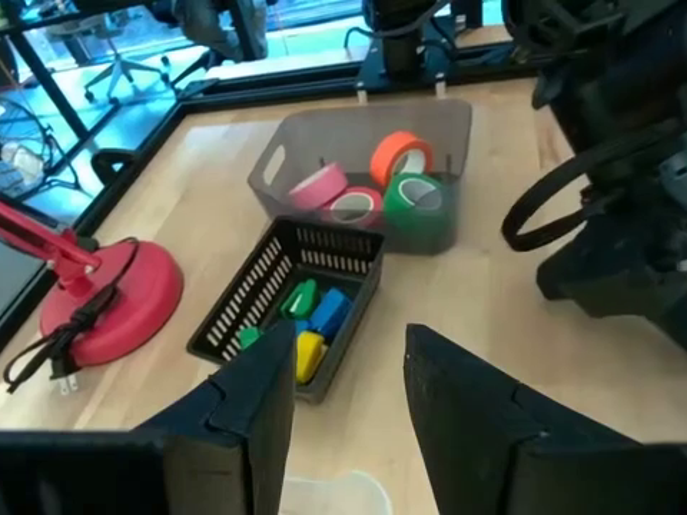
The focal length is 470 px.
### Which one is deeper in the image, pixel [211, 35] or the grey tray at [450, 122]?
pixel [211, 35]

